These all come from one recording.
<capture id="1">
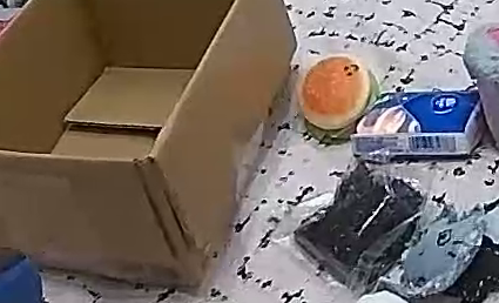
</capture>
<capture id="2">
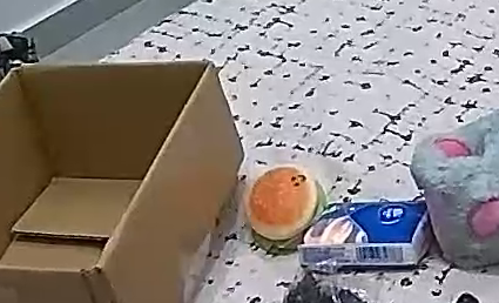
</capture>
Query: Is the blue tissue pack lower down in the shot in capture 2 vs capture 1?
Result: Yes
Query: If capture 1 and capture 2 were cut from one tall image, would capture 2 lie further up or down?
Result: Up
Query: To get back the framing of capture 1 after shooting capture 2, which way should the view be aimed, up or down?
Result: Down
